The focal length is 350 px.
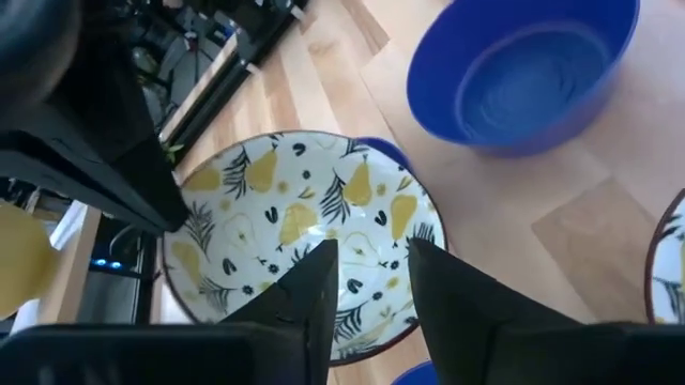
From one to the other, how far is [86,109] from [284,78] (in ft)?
1.256

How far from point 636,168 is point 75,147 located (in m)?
0.251

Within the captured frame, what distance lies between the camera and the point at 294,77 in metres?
0.464

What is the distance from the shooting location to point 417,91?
239 mm

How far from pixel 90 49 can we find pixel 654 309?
0.209 metres

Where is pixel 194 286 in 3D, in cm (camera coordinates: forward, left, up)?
(16.6, 7.2, -4.3)

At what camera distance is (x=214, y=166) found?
7.85 inches

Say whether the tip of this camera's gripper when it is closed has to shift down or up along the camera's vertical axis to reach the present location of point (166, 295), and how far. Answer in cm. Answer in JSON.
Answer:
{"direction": "down", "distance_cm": 12.9}

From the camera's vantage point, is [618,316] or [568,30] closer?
[618,316]

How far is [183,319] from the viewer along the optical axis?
44.9 centimetres

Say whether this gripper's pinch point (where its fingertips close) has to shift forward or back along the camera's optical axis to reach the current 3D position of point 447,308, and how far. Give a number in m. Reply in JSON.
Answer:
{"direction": "back", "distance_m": 0.033}

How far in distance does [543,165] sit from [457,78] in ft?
0.304

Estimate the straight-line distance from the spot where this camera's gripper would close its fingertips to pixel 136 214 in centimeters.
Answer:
10.9

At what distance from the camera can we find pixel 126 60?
0.132 metres

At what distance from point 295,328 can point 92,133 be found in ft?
0.394

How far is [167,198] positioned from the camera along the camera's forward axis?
5.99 inches

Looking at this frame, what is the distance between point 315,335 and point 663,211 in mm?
184

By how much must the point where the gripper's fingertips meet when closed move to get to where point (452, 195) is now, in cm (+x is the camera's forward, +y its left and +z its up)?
(13.2, -6.5, 2.0)

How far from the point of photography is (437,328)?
83 millimetres

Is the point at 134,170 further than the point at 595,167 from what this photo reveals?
No

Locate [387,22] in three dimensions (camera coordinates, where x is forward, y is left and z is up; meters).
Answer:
(0.361, -0.045, 0.181)

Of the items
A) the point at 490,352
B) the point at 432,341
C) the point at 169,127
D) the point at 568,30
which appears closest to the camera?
the point at 490,352

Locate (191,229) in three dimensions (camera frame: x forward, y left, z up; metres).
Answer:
(0.182, 0.081, -0.018)

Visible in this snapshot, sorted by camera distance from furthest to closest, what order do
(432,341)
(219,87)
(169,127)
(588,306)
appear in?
1. (169,127)
2. (219,87)
3. (588,306)
4. (432,341)

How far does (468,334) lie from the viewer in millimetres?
68

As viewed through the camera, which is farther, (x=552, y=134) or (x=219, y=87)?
(x=219, y=87)

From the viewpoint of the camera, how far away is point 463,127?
24.9 cm
